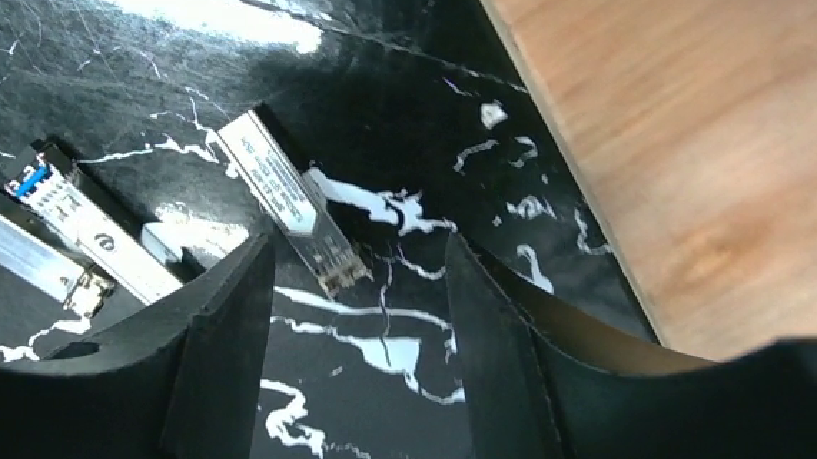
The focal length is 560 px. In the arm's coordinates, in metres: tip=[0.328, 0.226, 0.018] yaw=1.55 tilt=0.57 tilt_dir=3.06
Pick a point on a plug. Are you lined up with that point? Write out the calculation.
Plug: at (291, 199)
Spot straight below the gripper: (357, 230)
Offset right in the image: about -0.018 m
Offset up in the image: about 0.013 m
Image right, in the arm's axes = (cos(yaw), sin(yaw)) = (cos(1.55), sin(1.55)) = (0.021, 1.000)
Image up, in the arm's axes = (-sin(yaw), cos(yaw)) = (-1.000, 0.021)
Move = offset right * image right + offset up * image up = -0.018 * (0.021, 1.000) + 0.013 * (-1.000, 0.021) = (-0.013, -0.018) m
Target = tip + move = (0.328, 0.226) + (-0.013, -0.018) = (0.315, 0.208) m
Distance to move = sqrt((-0.013)^2 + (-0.018)^2) = 0.022 m
Lined up (within 0.02 m)? 0.022 >= 0.02, so no
